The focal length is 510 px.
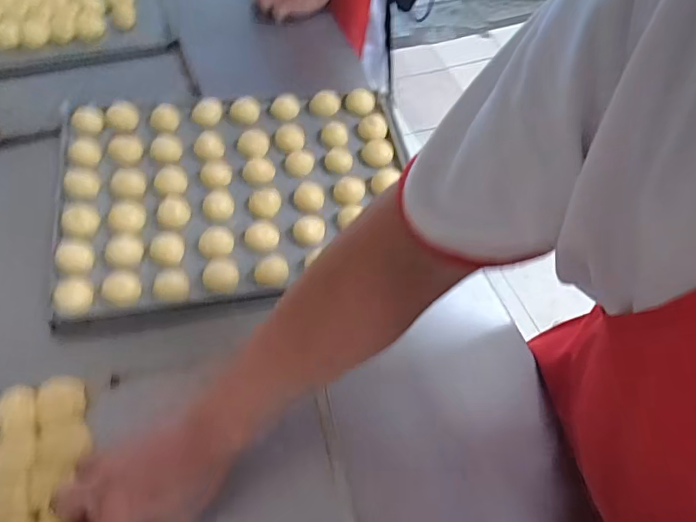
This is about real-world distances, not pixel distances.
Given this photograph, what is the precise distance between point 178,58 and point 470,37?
6.573 feet

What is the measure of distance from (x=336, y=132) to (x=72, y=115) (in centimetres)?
36.0

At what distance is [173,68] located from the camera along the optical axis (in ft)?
2.61

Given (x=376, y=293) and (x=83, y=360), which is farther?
(x=83, y=360)

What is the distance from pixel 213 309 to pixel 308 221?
0.496 ft

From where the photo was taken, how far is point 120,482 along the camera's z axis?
1.272 ft

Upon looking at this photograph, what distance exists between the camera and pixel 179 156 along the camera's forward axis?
2.280 ft

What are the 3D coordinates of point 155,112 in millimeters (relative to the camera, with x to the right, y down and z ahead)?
(-266, -205, 697)

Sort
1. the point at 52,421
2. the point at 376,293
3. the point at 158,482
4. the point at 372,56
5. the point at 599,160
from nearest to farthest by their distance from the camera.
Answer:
1. the point at 599,160
2. the point at 376,293
3. the point at 158,482
4. the point at 52,421
5. the point at 372,56

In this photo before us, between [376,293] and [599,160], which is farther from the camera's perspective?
[376,293]

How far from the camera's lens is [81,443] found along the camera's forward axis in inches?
18.89

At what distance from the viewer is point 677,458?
27.8 centimetres

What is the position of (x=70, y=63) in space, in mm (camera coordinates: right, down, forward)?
(-432, -307, 787)

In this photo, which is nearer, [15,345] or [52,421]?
[52,421]

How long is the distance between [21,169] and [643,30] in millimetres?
732

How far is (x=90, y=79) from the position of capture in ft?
2.50

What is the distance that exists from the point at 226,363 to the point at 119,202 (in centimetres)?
26.6

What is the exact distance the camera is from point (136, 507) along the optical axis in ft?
1.26

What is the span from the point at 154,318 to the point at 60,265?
125mm

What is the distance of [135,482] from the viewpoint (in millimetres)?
387

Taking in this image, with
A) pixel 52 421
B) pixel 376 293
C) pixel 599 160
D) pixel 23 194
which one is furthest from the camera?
pixel 23 194

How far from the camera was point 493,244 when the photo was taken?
287 millimetres

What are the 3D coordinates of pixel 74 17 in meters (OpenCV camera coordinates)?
(-0.425, -0.379, 0.787)
